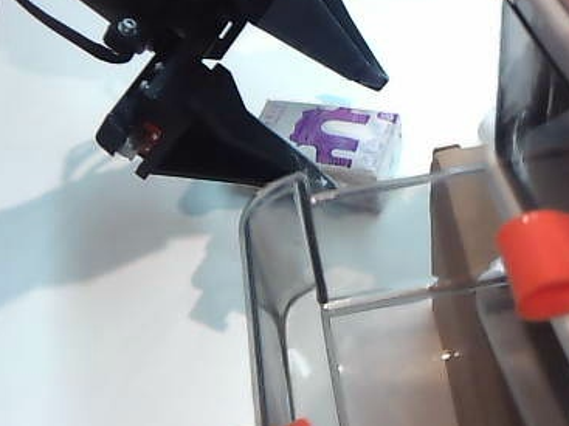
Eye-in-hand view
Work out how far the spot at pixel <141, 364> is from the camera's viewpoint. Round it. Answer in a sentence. The spot at pixel <141, 364> is at a depth of 32 cm.
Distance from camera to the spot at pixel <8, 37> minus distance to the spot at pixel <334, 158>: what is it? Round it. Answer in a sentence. Seen from the camera, the spot at pixel <8, 37> lies further off than the spot at pixel <334, 158> by about 19 cm.
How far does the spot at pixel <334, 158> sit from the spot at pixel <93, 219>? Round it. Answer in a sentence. The segment joining the spot at pixel <93, 219> and the spot at pixel <334, 158> has a length of 14 cm.
